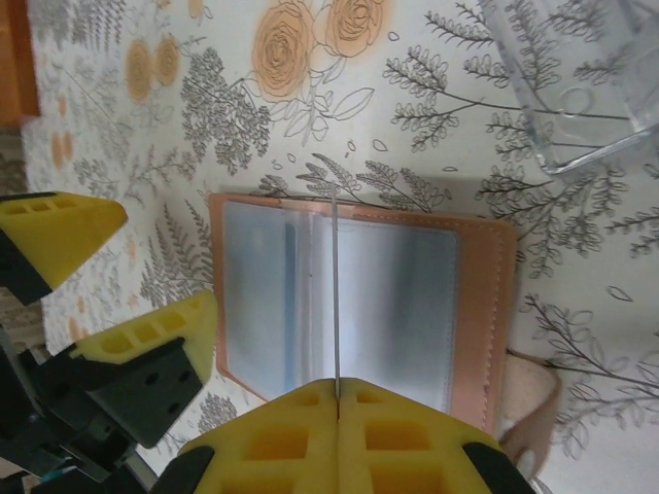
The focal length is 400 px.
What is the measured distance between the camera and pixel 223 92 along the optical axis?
0.21 metres

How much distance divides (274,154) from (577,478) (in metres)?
0.16

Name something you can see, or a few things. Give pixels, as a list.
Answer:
- clear tray (577, 94)

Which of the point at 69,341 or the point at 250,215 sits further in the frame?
the point at 69,341

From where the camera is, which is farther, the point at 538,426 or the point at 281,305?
the point at 281,305

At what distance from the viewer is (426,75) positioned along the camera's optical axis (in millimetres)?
131

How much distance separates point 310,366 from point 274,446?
4.04 inches

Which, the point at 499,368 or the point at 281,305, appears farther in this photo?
the point at 281,305

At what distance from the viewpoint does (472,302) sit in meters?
0.12

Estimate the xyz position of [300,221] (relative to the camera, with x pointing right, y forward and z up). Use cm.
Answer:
(-1.4, 17.2, 1.1)

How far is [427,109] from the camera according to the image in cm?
13.2

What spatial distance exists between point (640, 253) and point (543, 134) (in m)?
0.04

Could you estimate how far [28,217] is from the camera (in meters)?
0.21

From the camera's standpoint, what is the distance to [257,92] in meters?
0.19

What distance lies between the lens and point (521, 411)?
122 mm

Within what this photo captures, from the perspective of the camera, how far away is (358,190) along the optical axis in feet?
0.51

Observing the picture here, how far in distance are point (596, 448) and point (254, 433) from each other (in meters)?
0.10

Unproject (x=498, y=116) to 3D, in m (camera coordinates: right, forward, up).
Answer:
(0.049, 0.118, 0.038)
